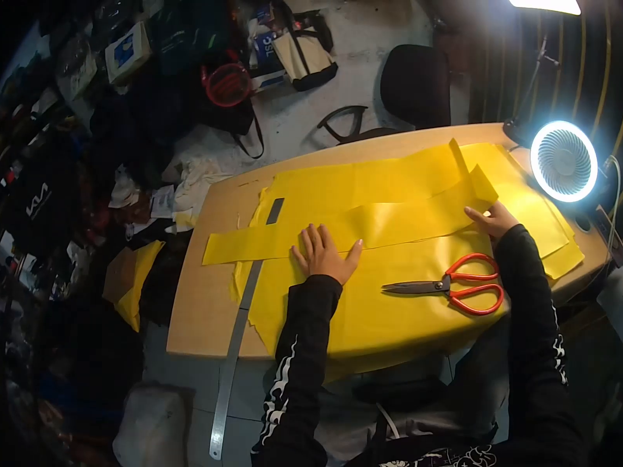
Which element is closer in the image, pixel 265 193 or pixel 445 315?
pixel 445 315

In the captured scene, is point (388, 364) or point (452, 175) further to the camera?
point (388, 364)

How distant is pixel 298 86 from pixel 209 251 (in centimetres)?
80.0

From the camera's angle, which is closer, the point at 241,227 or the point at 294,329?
the point at 294,329

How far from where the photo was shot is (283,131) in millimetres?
1319

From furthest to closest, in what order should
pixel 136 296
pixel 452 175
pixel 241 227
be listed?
pixel 136 296, pixel 241 227, pixel 452 175

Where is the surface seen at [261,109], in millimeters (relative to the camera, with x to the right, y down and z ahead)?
(-293, -691, 1194)

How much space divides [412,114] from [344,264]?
98.2 cm

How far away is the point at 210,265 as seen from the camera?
551 millimetres

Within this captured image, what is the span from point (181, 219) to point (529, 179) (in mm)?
1685

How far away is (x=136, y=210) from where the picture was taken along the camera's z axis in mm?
1433

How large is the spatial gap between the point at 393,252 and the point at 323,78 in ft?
3.167

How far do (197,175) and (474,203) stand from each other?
1.531m

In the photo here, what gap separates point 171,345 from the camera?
1.462 ft

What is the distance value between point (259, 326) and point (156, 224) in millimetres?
1428

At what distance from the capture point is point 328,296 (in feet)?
1.226

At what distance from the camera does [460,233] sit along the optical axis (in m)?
0.389

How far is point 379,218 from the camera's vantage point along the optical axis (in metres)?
0.477

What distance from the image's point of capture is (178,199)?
4.279ft

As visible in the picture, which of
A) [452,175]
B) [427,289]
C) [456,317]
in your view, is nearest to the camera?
[456,317]

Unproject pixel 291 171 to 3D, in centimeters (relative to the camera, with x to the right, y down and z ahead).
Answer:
(-6.1, -18.1, 68.7)

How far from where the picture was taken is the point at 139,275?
3.579ft

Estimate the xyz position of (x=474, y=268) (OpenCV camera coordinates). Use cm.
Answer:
(28.1, 6.1, 34.2)
